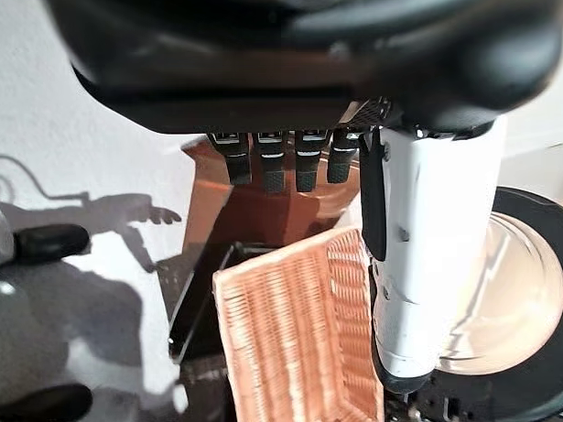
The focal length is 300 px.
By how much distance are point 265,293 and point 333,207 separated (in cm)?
27.1

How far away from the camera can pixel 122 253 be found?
569 millimetres

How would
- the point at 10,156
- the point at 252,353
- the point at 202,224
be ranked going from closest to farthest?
the point at 252,353 → the point at 10,156 → the point at 202,224

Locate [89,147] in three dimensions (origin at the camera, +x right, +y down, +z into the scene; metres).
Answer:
(-0.354, -0.117, 0.553)

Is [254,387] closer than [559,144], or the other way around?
[254,387]

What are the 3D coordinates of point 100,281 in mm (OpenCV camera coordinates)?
(-327, 127, 544)

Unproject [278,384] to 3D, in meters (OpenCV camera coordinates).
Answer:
(-0.003, 0.231, 0.396)

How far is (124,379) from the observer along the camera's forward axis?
0.550 metres

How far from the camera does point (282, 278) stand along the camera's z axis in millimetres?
386

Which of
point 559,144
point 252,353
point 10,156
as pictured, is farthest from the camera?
point 559,144

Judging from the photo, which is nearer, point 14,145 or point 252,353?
point 252,353

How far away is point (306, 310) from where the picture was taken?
1.374 feet

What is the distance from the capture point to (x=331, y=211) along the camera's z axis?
58.5cm

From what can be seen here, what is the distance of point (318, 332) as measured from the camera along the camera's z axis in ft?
1.435

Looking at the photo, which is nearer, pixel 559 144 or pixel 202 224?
pixel 202 224

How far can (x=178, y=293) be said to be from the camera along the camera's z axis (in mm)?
621

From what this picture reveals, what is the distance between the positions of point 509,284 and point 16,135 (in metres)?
0.802

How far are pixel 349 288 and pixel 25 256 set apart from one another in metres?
0.497

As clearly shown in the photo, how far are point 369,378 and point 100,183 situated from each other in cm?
57.6

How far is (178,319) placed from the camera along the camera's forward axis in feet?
1.905

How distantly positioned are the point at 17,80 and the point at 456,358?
82.5 centimetres

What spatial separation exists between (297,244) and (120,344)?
425 millimetres

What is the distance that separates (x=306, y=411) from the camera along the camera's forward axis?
439 mm
